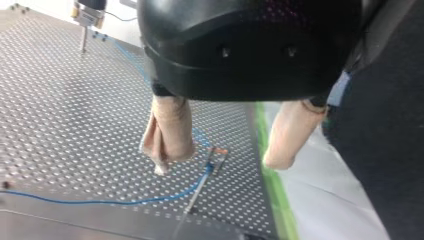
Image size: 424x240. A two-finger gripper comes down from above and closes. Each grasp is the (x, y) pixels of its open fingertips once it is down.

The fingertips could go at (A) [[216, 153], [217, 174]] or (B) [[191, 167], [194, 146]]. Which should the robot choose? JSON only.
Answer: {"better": "A", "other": "misses"}

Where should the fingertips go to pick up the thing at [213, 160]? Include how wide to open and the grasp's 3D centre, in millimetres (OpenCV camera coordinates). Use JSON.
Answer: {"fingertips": [[196, 162], [229, 162]], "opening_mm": 66, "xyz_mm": [-3, 56, 516]}

